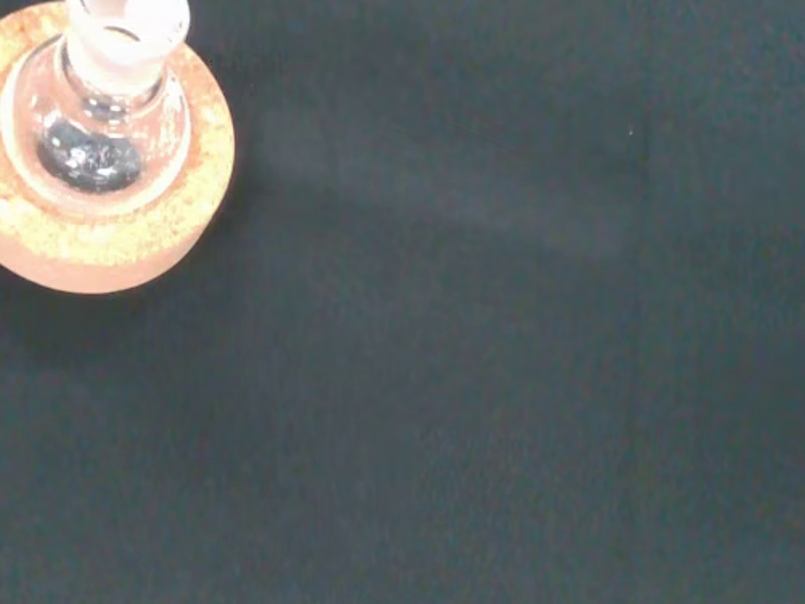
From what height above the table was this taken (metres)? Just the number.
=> 0.290
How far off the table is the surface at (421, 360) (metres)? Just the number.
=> 0.000
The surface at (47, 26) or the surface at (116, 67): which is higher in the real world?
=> surface at (116, 67)
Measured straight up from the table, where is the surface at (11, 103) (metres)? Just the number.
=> 0.033
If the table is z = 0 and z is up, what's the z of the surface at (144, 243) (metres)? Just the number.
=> 0.026
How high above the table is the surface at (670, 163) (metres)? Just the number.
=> 0.000
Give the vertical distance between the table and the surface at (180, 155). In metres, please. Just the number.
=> 0.031
